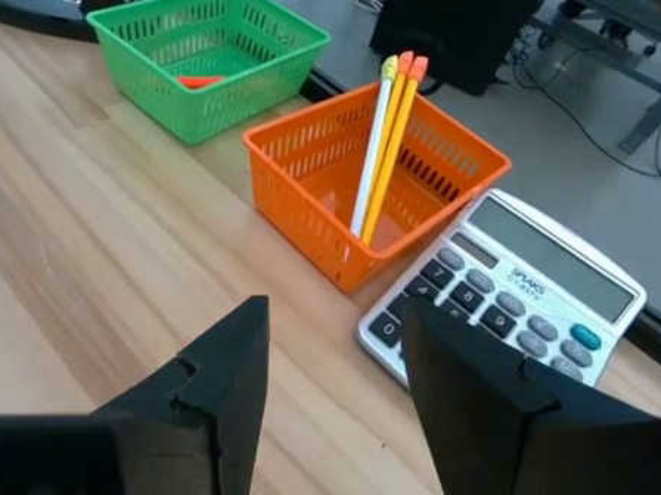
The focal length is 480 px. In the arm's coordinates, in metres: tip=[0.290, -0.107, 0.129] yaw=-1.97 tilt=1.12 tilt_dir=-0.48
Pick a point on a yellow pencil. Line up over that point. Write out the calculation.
Yellow pencil: at (415, 74)
Going straight down, the gripper lands at: (262, 490)
Offset right in the picture ≈ 0.090 m
Offset up in the picture ≈ 0.264 m
Picture right, in the arm's axes = (cos(yaw), sin(yaw)) = (cos(-1.97), sin(-1.97)) = (-0.389, -0.921)
Picture up, in the arm's axes = (-sin(yaw), cos(yaw)) = (0.921, -0.389)
Move = offset right * picture right + offset up * picture up = 0.090 * (-0.389, -0.921) + 0.264 * (0.921, -0.389) = (0.208, -0.186) m
New position = tip + move = (0.290, -0.107) + (0.208, -0.186) = (0.498, -0.293) m
Distance to move = sqrt(0.208^2 + (-0.186)^2) = 0.279 m
Lined up already (within 0.02 m)? 0.279 >= 0.02, so no
